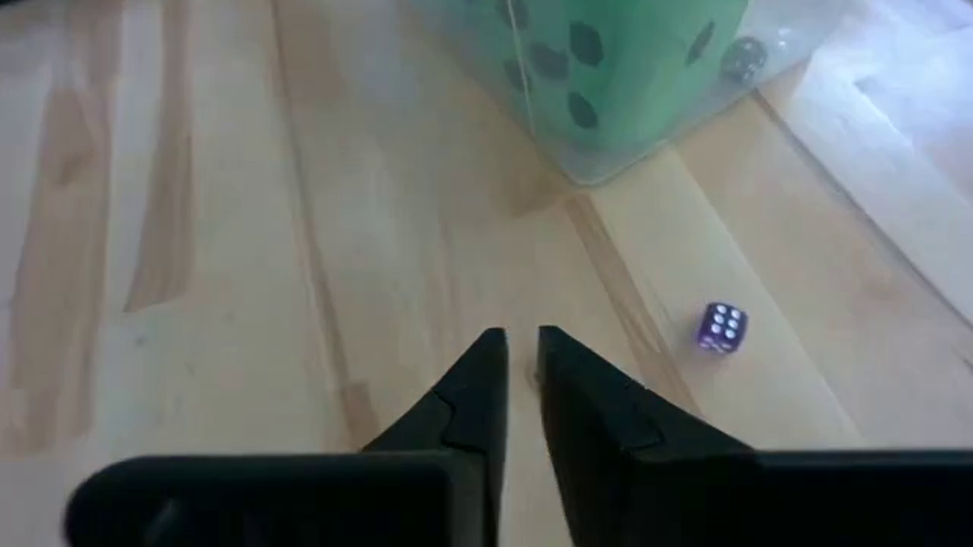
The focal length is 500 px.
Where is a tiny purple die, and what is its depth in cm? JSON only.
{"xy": [722, 328], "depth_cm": 16.7}
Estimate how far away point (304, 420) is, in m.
0.184
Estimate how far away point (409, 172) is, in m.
0.230
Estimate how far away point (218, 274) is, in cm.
21.9
